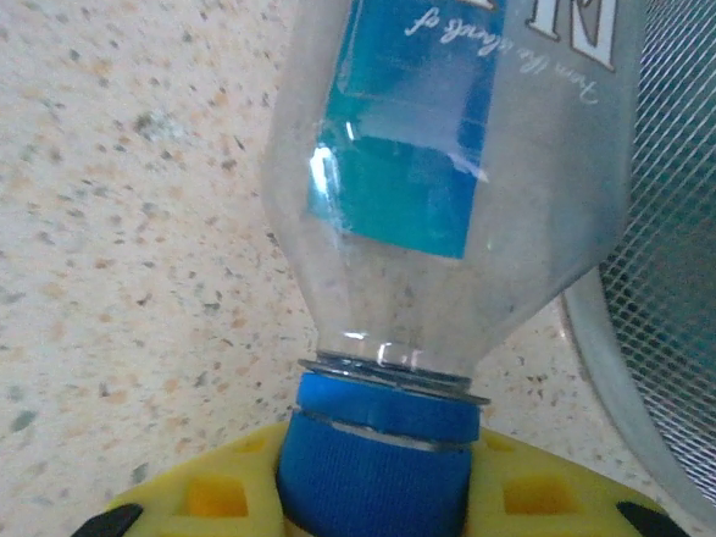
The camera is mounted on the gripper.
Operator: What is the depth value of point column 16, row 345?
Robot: 103 mm
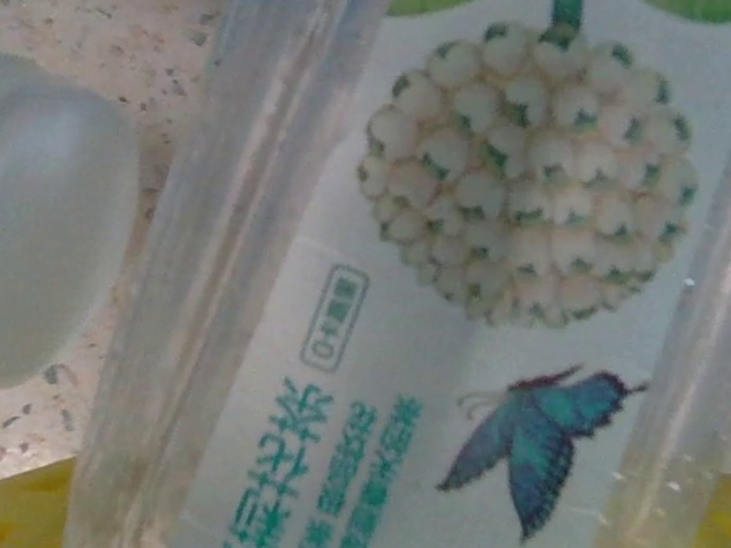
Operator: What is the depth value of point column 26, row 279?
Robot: 66 mm
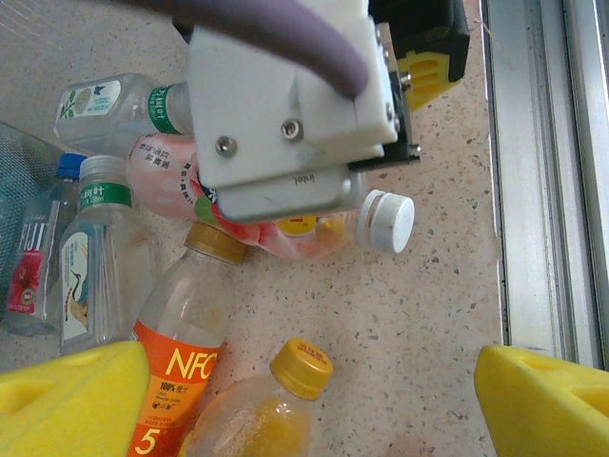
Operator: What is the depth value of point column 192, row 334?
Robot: 225 mm
